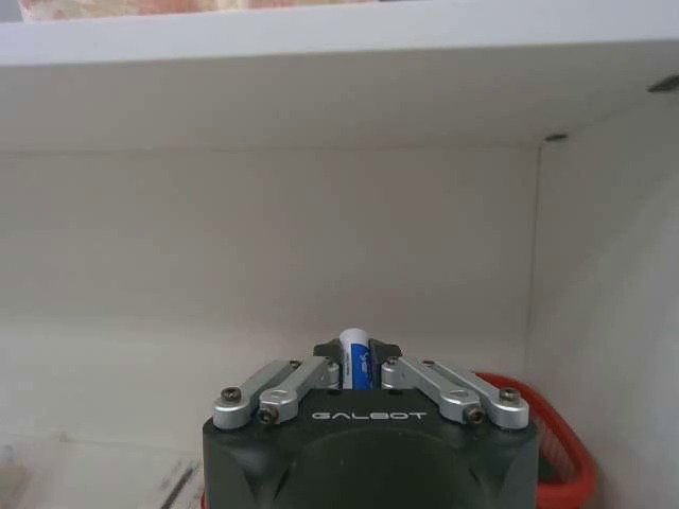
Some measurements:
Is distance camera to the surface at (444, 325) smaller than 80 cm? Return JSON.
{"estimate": true}
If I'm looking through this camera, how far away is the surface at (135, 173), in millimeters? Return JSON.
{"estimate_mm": 428}
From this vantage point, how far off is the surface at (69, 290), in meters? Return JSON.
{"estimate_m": 0.454}
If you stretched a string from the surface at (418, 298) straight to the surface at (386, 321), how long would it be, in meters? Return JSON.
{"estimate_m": 0.039}
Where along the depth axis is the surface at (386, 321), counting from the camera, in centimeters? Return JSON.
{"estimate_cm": 41.2}
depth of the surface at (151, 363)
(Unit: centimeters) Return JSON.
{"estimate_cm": 45.0}
